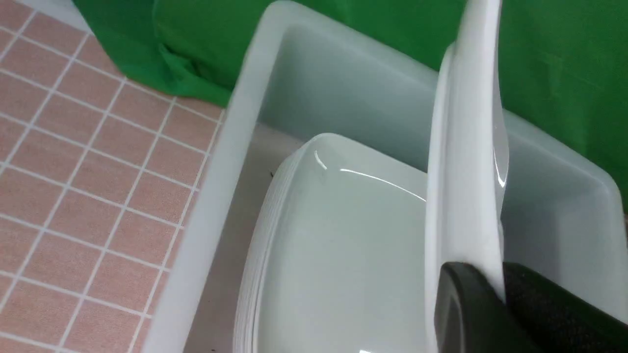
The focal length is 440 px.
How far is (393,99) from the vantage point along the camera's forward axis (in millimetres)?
393

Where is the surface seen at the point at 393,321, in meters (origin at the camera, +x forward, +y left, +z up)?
(0.368, -0.064, -0.116)

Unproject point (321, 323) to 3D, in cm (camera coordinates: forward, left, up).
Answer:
(33.7, -0.4, -10.8)

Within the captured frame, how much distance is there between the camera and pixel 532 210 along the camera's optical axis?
0.48 m

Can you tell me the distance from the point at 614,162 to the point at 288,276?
362 mm

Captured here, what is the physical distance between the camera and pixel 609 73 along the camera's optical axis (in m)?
0.36

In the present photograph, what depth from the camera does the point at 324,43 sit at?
357mm

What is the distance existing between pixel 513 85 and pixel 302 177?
217mm

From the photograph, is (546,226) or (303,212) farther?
(546,226)

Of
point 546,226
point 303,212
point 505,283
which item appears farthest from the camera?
point 546,226

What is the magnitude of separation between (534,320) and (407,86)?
0.31 metres

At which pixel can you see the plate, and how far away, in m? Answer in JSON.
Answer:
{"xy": [466, 147], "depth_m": 0.114}

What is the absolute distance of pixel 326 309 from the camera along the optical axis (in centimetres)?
34.3

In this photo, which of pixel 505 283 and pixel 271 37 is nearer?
pixel 505 283

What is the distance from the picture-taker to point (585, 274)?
16.45 inches

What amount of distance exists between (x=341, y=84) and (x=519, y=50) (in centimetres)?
15.0

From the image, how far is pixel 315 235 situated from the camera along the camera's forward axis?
0.35 meters

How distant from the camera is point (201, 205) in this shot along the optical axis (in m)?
0.25
